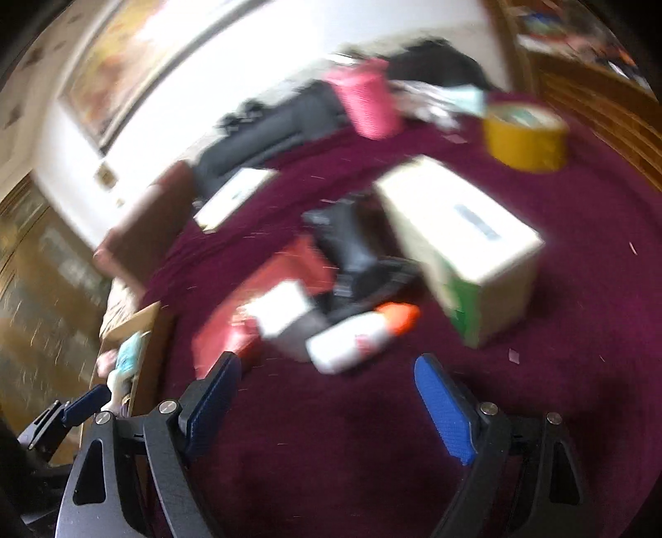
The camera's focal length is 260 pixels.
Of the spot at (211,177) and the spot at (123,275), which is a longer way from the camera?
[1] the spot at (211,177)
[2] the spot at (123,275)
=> 1
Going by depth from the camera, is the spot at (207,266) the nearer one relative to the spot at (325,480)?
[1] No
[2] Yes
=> 1
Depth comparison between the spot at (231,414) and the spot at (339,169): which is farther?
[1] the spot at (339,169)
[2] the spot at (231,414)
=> 1
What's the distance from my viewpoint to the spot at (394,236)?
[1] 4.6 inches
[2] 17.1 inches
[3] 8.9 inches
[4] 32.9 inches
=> 3
